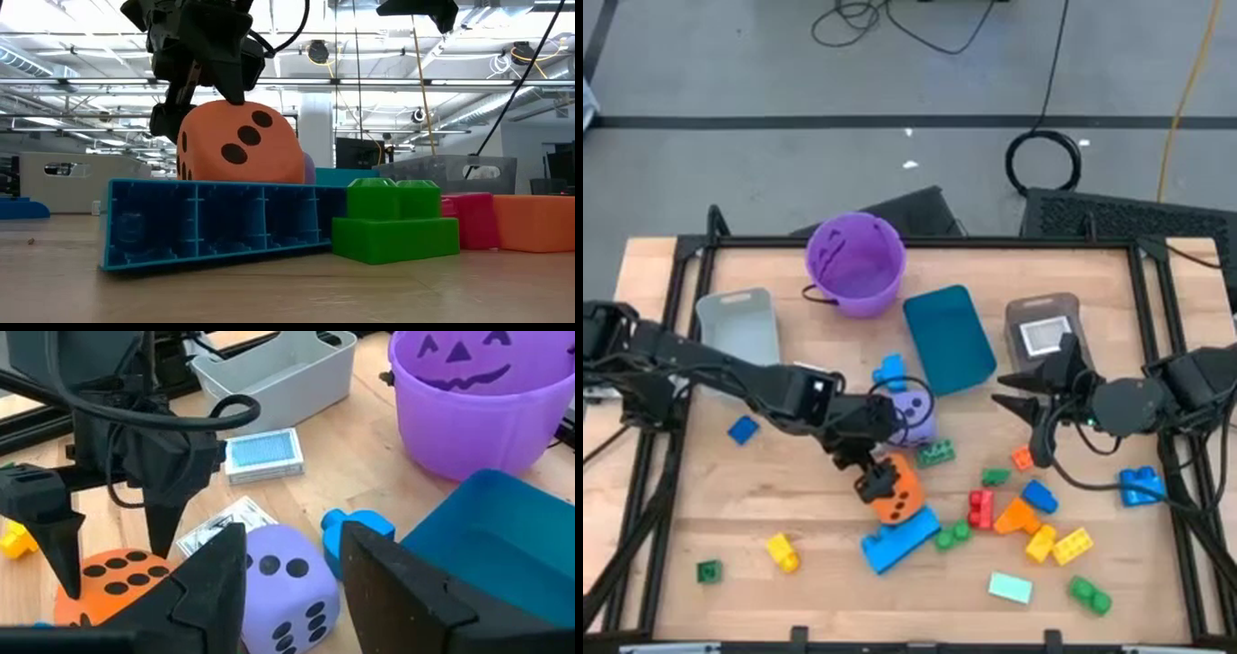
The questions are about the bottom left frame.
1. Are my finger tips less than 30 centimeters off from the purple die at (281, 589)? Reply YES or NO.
YES
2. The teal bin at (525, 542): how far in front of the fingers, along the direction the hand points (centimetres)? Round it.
roughly 23 centimeters
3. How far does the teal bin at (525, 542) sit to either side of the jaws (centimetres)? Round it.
24 centimeters to the right
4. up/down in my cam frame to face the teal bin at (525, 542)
down
